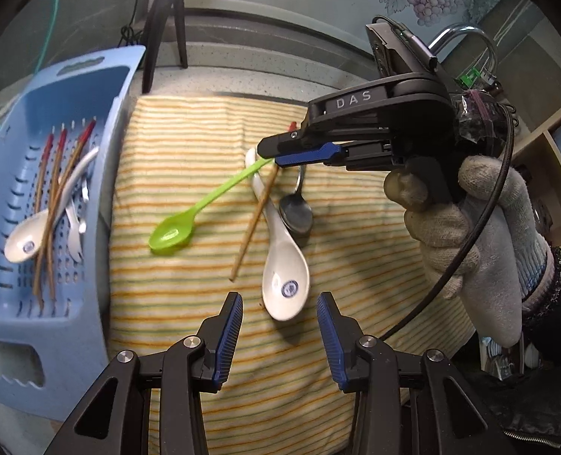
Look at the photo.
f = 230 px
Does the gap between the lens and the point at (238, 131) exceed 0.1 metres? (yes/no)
yes
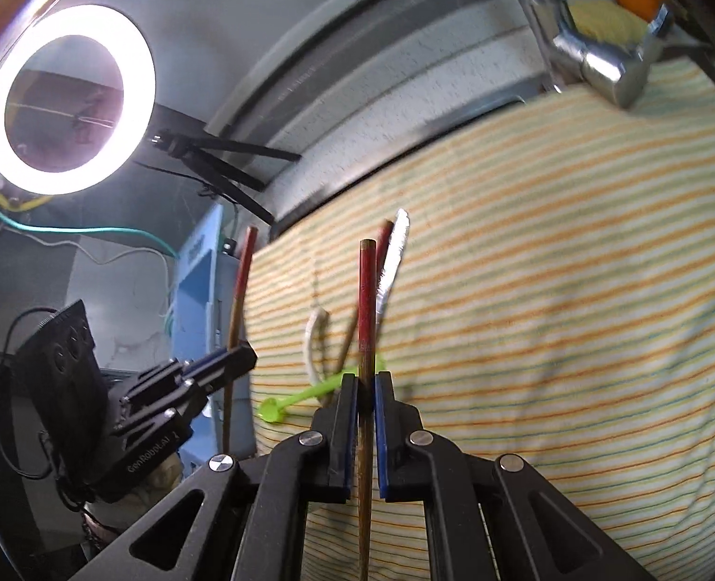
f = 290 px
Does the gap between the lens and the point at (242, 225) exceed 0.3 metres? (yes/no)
yes
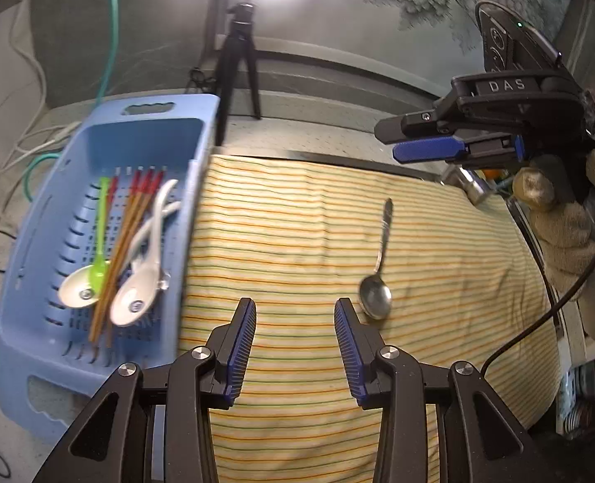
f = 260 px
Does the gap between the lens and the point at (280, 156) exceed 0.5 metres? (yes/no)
no
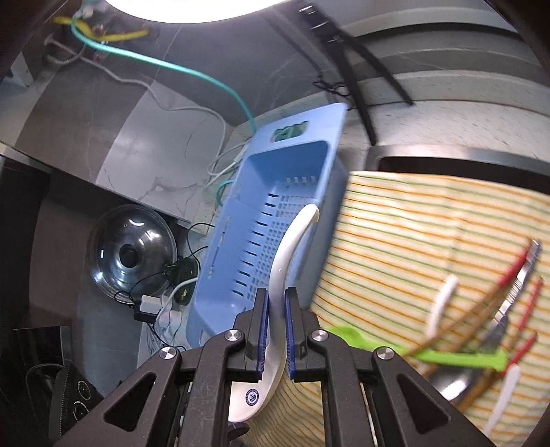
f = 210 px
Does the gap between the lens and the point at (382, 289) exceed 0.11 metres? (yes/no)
yes
